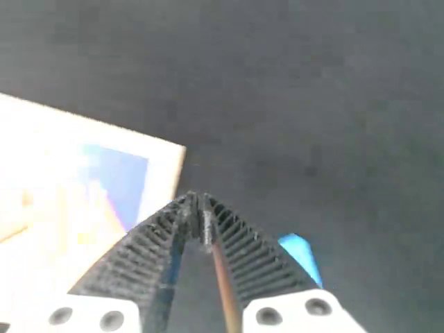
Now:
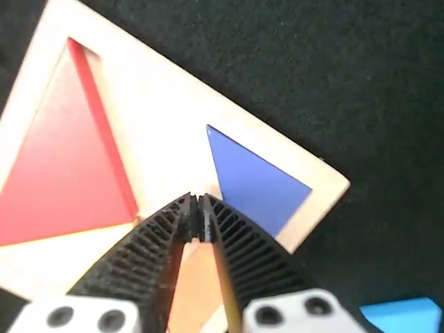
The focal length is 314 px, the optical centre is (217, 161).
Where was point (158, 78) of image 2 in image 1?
[32, 116]
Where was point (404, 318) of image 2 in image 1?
hidden
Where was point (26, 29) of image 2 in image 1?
out of view
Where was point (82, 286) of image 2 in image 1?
on the gripper
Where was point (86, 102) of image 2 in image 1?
out of view
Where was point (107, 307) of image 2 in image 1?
on the gripper
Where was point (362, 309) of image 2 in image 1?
hidden
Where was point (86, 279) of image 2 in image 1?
on the gripper
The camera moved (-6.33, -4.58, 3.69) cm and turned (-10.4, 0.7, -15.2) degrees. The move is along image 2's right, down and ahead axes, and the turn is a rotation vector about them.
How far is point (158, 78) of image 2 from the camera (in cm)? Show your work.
In image 1: (32, 116)
Lens distortion: small
With the camera's turn undone = (32, 116) rotated by (10.4, -0.7, 15.2) degrees = (43, 4)
Disparity in x = 43 − 158 = -115 px
Pixels from centre = 43 − 217 = -174 px
Depth = (focal length × move right − pixels from centre × move ahead) ÷ disparity = (314 × (-6.33) − (-174) × 3.69) ÷ (-115) = (-1987.62 − (-642.06)) ÷ (-115) = -1345.56 ÷ (-115) = 11.7 cm
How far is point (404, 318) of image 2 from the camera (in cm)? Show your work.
In image 1: hidden, so can't triangulate
Depth by eye ≈ 14.6 cm
